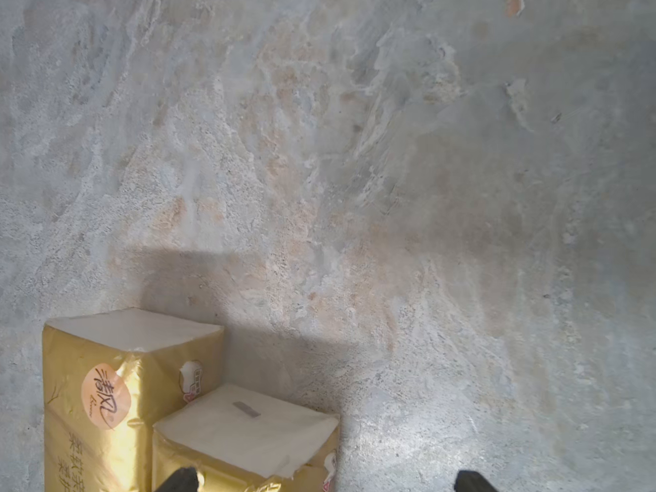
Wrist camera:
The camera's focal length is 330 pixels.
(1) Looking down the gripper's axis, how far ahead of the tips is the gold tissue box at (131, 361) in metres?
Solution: 0.072
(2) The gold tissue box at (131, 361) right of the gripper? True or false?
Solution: false
